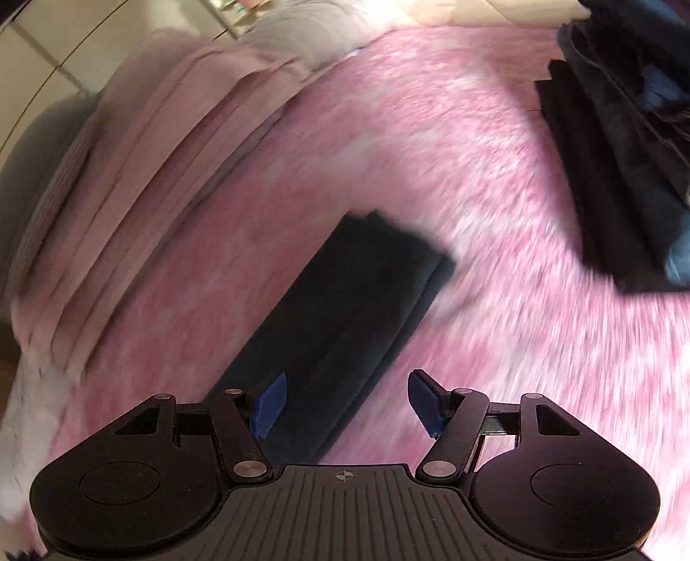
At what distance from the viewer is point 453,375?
16.6 cm

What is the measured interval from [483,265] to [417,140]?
16.0 cm

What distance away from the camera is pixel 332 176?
31.4cm

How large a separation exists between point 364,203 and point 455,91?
0.184m

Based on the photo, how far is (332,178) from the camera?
0.313 meters

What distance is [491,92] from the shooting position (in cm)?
25.8

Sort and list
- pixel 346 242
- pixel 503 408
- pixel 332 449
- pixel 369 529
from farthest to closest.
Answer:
pixel 346 242 → pixel 332 449 → pixel 503 408 → pixel 369 529

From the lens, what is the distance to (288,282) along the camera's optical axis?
0.886 feet

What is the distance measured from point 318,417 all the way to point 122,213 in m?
0.436

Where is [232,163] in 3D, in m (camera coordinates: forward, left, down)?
(0.480, 0.175, -0.223)

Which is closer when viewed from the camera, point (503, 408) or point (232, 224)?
point (503, 408)

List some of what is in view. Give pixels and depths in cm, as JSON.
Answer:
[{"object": "blanket", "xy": [475, 173], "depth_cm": 22.2}, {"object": "garment", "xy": [345, 319], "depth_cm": 21.9}]

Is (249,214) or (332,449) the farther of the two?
(249,214)

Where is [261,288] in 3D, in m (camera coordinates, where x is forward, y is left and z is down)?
(0.286, 0.069, -0.009)

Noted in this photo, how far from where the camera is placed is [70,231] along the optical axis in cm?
36.7

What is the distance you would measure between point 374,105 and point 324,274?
252 millimetres

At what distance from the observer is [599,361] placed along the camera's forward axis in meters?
0.122

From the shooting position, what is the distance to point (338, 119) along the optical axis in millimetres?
375
